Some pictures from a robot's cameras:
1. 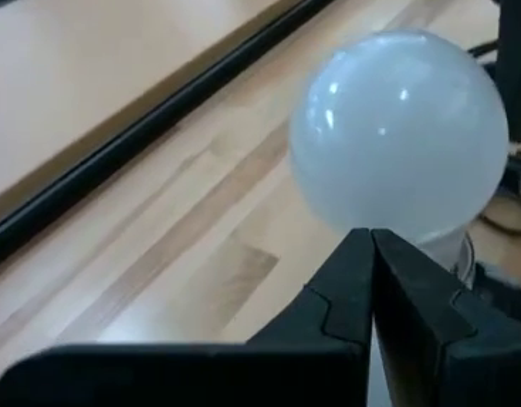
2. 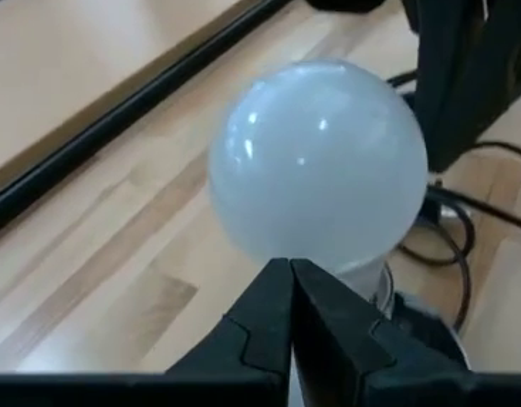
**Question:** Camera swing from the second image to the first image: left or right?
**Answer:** Left

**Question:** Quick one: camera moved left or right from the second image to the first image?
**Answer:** Left

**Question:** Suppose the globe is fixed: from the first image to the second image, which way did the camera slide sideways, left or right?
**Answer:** Right

